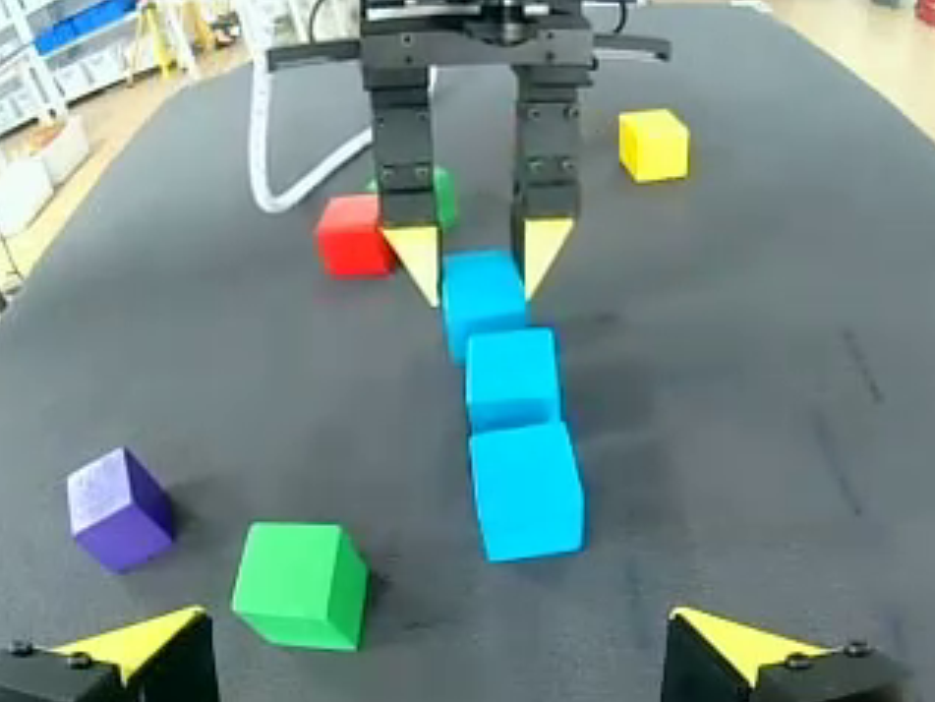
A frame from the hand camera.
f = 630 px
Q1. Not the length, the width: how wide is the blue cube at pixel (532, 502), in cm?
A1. roughly 2.9 cm

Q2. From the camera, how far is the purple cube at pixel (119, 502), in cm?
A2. That's 19.1 cm.

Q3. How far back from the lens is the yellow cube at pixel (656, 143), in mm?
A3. Maybe 301 mm.

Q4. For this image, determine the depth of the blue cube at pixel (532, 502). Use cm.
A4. 17.2 cm from the camera.

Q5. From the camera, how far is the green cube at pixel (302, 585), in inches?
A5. The camera is 6.5 in from the green cube at pixel (302, 585).

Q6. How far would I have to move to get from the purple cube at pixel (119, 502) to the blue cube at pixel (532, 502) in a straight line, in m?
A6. Estimated: 0.139 m.

